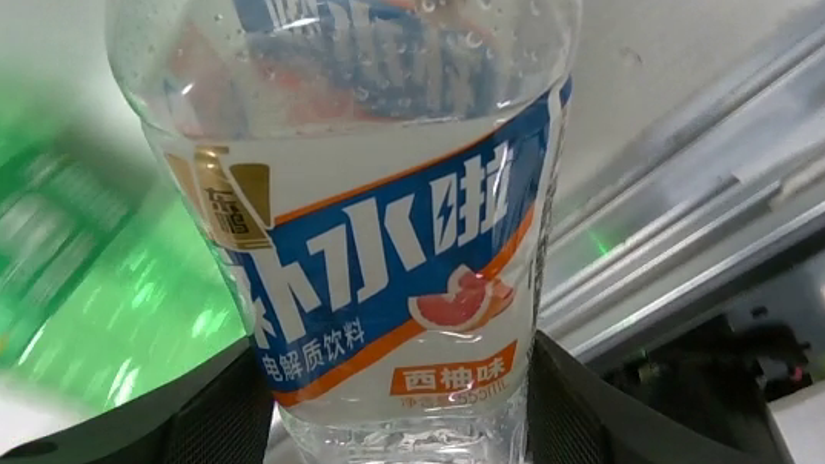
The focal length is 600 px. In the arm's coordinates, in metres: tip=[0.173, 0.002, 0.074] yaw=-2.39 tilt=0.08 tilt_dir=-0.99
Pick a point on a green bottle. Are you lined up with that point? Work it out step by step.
Green bottle: at (80, 286)
Going straight down, the gripper lands at: (402, 340)
Gap right in the picture ~ -0.083 m
Gap up in the picture ~ 0.005 m
Picture right, in the arm's axes = (cos(yaw), sin(yaw)) = (cos(-2.39), sin(-2.39)) = (-0.731, -0.683)
Picture up, in the arm's axes = (-sin(yaw), cos(yaw)) = (0.683, -0.731)
Move = gap right * picture right + gap up * picture up = -0.083 * (-0.731, -0.683) + 0.005 * (0.683, -0.731) = (0.064, 0.053) m
Target = tip + move = (0.173, 0.002) + (0.064, 0.053) = (0.237, 0.055) m
Length of the move = sqrt(0.064**2 + 0.053**2) = 0.083 m
Lined up (within 0.02 m)? 0.083 >= 0.02, so no
